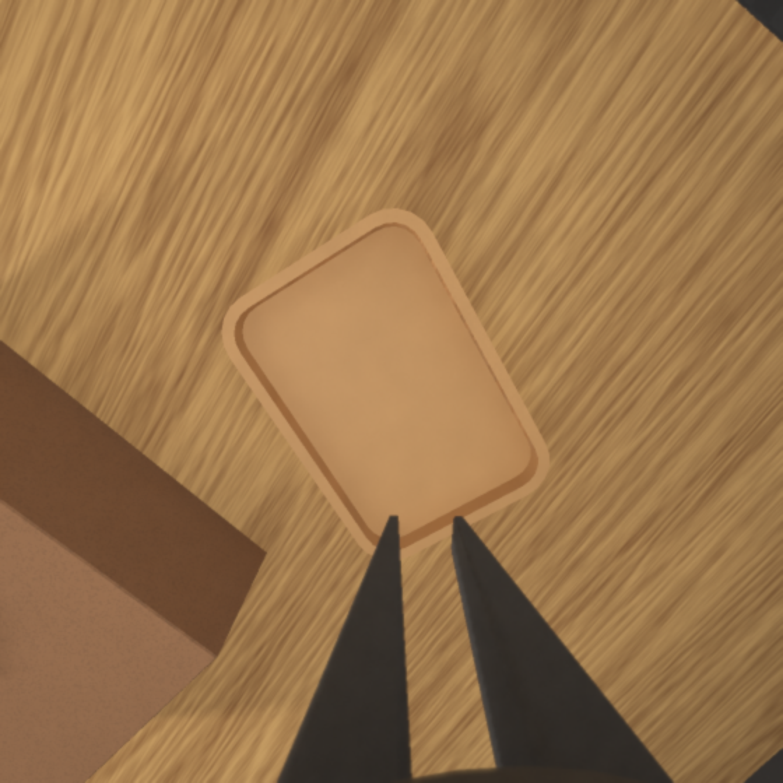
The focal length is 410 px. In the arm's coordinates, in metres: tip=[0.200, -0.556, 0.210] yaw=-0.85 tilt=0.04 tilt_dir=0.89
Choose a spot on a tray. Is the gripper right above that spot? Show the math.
Tray: pixel (388, 383)
Spot straight below the gripper: (405, 400)
Error right in the image ≈ -0.011 m
Error up in the image ≈ 0.010 m
Image right, in the arm's axes = (cos(yaw), sin(yaw)) = (cos(-0.85), sin(-0.85)) = (0.660, -0.751)
Image up, in the arm's axes = (-sin(yaw), cos(yaw)) = (0.751, 0.660)
Move = error right × image right + error up × image up = -0.011 × (0.660, -0.751) + 0.010 × (0.751, 0.660) = (0.000, 0.015) m
Goal = tip + move = (0.200, -0.556) + (0.000, 0.015) = (0.200, -0.541) m
Distance to move = √(0.000² + 0.015²) = 0.015 m
Lined up (within 0.02 m)? 0.015 < 0.02, so yes
